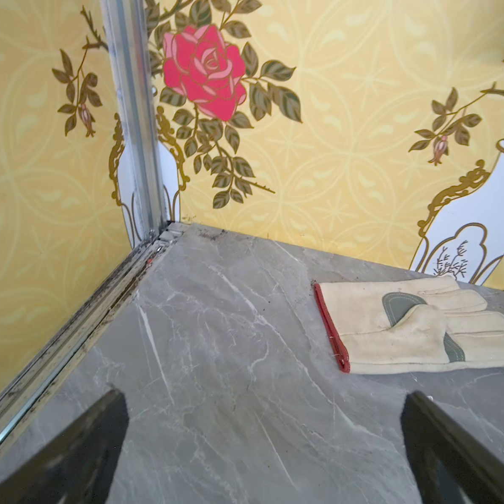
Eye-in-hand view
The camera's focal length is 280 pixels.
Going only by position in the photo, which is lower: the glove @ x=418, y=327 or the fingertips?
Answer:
the fingertips
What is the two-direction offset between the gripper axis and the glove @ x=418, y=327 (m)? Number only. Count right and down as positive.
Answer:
[0.197, 0.155]
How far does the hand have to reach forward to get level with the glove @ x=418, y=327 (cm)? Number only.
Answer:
20.9
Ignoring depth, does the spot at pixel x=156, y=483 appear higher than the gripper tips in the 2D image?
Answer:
no
